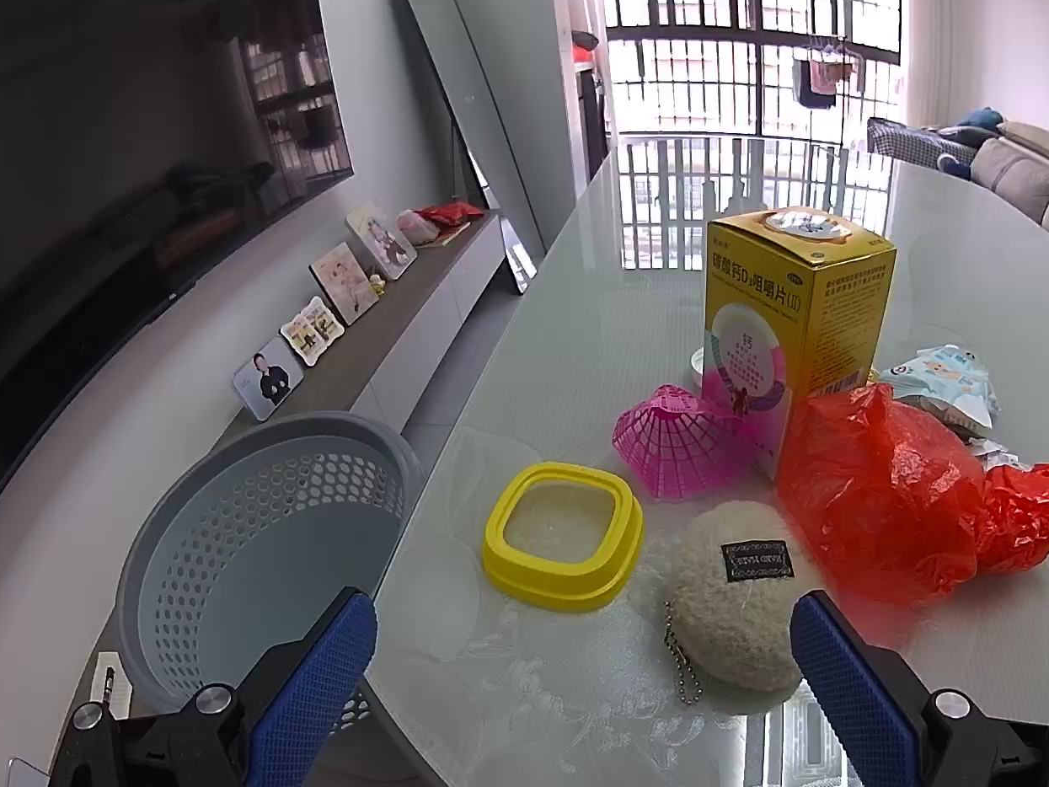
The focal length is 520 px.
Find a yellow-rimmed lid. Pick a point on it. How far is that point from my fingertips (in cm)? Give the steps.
Where the fingertips would meet: pixel (583, 582), depth ≈ 13.1 cm
Yellow-rimmed lid: pixel (553, 585), depth ≈ 21.1 cm
Ahead = object depth − fingertip depth = 21.1 − 13.1 = 8.0 cm
Right of the fingertips ≈ -1.3 cm
Down from the fingertips ≈ 2.3 cm
Distance = √(ahead² + right² + down²) = √(8.0² + (-1.3)² + 2.3²) = 8.4 cm
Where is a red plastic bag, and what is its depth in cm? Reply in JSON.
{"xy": [880, 489], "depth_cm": 15.4}
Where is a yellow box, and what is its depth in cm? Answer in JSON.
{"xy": [796, 285], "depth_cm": 18.4}
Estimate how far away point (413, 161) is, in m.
1.662
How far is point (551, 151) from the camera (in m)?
2.064
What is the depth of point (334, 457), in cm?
39.5
